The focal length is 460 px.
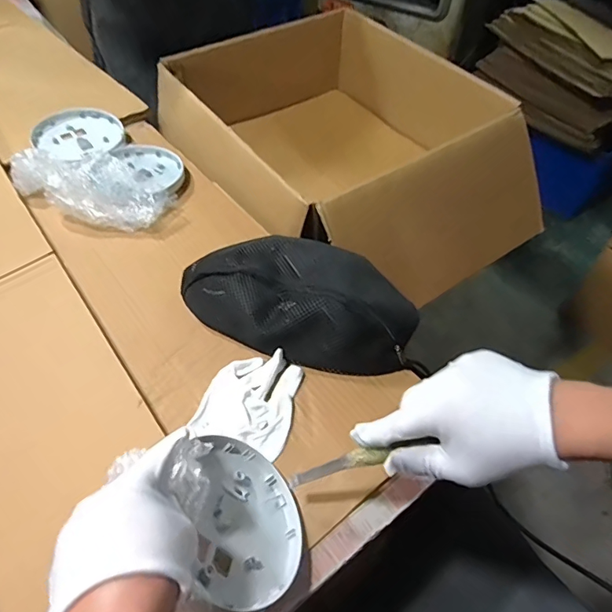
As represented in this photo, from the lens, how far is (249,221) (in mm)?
661

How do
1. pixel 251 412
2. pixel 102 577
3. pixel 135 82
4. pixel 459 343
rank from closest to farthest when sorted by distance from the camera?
pixel 102 577 → pixel 251 412 → pixel 135 82 → pixel 459 343

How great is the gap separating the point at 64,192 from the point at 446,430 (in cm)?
56.3

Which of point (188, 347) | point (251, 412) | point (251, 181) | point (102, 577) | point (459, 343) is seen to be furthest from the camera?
point (459, 343)

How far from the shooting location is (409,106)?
94.1cm

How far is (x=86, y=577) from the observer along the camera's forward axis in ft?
0.85

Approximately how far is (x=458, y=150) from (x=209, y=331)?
43.1cm

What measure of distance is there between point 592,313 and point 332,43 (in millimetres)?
983

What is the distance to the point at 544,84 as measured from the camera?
54.84 inches

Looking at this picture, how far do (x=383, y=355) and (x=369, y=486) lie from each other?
5.40 inches

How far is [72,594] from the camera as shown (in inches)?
10.02

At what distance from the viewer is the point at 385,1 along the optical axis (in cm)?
163.4

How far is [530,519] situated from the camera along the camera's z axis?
106.9 centimetres

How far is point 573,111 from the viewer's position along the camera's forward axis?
1361 mm

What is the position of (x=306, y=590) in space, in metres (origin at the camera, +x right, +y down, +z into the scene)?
(0.001, 0.238, 0.382)

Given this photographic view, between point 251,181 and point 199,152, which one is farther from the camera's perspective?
point 199,152

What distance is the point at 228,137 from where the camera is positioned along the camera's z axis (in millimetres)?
682

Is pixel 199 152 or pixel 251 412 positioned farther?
pixel 199 152

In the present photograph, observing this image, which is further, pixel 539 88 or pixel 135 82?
pixel 539 88

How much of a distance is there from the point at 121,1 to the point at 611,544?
59.81 inches

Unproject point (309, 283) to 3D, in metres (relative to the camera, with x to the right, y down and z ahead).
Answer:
(0.004, -0.025, 0.503)

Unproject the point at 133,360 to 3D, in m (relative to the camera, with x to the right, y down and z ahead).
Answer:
(-0.194, 0.061, 0.511)

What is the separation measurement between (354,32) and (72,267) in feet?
2.46
